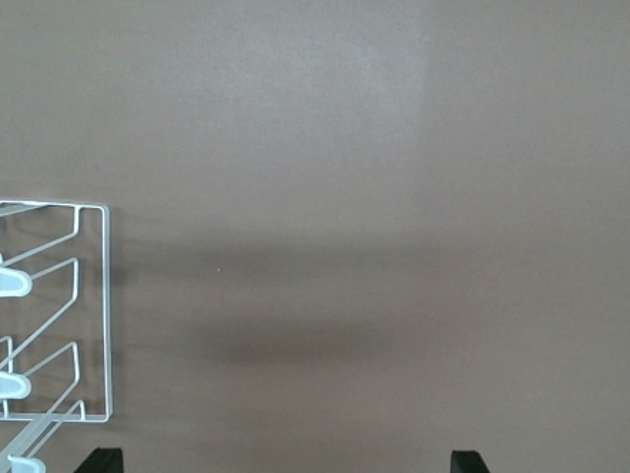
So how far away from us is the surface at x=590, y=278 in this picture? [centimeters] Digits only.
56.5

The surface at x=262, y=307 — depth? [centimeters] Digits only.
56.3

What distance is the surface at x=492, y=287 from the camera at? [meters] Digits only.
0.565

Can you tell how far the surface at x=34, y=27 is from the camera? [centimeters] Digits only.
51.2

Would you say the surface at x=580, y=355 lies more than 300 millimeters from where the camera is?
Yes

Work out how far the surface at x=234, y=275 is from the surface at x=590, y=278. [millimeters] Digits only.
368

